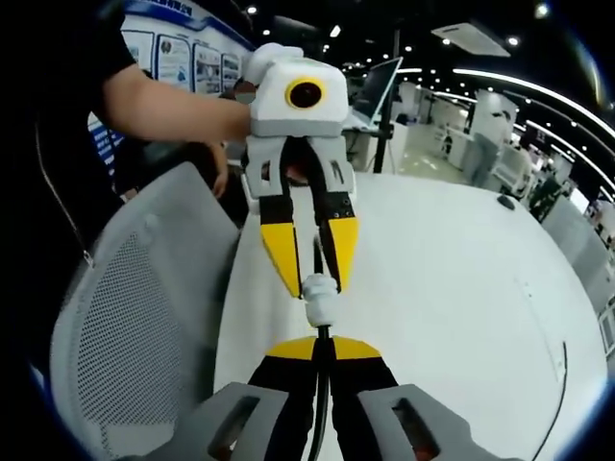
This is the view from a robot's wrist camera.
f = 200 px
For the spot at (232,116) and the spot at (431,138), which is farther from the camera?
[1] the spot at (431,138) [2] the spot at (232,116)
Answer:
1
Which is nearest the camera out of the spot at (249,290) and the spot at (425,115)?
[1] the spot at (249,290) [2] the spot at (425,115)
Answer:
1
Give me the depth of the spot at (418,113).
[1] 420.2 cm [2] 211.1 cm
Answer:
1
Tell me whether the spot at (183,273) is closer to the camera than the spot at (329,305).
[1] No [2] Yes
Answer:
1
